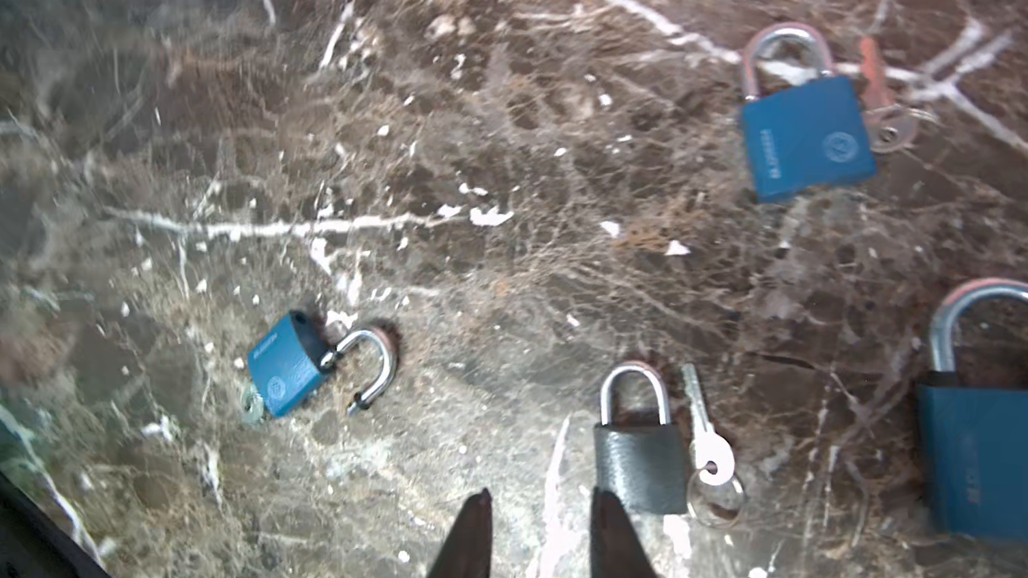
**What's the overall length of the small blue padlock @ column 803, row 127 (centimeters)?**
6.2 cm end to end.

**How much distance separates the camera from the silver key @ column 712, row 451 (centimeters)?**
It's roughly 16.9 cm from the lens.

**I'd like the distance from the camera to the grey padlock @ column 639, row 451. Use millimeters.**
It's roughly 167 mm from the lens.

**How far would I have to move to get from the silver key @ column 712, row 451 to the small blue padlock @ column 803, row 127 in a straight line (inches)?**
Just about 4.5 in.

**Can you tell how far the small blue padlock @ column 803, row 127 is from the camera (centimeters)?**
16.2 cm.

